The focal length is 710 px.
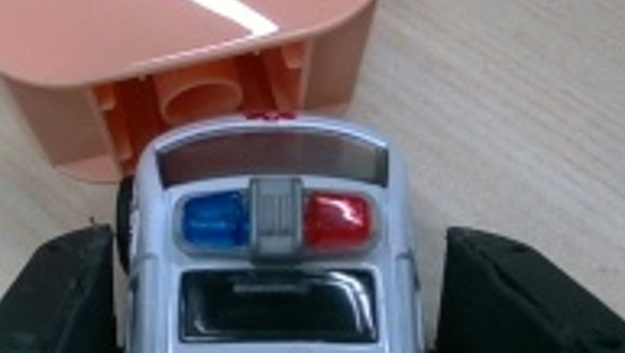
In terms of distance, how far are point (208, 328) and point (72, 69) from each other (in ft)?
0.133

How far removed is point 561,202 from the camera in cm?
12.6

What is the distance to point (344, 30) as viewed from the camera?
102 millimetres

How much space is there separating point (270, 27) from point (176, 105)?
1.8cm

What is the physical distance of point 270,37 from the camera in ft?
0.317

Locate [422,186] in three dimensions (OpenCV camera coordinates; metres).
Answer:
(0.018, 0.002, 0.125)

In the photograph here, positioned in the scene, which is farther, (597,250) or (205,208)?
(597,250)

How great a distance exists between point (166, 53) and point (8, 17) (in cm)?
2.3

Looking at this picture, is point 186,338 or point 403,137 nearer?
point 186,338

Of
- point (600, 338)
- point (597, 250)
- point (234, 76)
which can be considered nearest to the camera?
point (600, 338)

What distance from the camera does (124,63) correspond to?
93 millimetres

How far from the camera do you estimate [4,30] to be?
0.308 ft

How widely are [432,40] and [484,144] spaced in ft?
0.076

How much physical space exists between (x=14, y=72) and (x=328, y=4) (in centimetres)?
4.3

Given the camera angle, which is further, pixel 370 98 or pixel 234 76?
pixel 370 98

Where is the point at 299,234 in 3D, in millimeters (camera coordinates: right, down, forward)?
(-2, 6, 78)

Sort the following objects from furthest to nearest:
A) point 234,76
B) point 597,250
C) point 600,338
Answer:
point 597,250, point 234,76, point 600,338

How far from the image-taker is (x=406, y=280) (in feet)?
0.268

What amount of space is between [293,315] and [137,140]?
4.0cm

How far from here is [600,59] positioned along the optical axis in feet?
0.459

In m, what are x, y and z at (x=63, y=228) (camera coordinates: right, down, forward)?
(-0.043, 0.009, 0.116)

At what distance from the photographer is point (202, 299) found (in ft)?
0.253

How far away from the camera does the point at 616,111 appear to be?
135 mm
